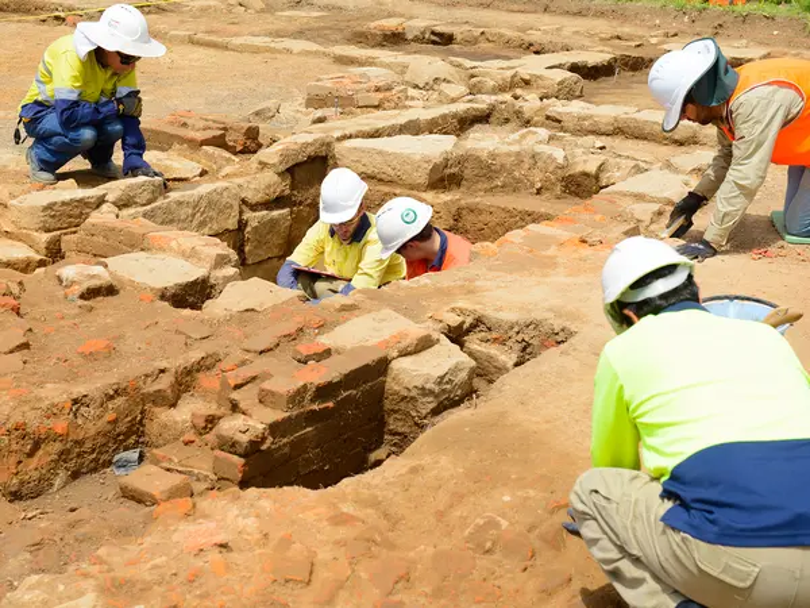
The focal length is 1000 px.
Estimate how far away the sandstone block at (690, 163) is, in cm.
803.1
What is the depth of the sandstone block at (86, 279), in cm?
529.7
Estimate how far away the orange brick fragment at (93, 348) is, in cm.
457.4
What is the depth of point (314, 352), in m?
4.508
